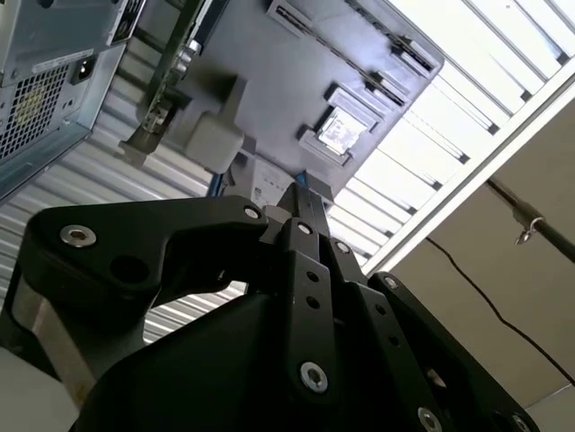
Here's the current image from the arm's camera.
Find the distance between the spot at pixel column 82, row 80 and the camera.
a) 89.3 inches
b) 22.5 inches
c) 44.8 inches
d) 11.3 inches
d
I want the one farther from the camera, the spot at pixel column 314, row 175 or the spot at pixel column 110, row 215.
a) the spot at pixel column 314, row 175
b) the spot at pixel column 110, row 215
a
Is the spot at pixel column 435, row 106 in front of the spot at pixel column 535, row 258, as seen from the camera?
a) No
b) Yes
b
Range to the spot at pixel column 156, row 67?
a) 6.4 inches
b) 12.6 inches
b
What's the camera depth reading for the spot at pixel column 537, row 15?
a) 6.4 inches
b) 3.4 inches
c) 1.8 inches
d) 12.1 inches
d
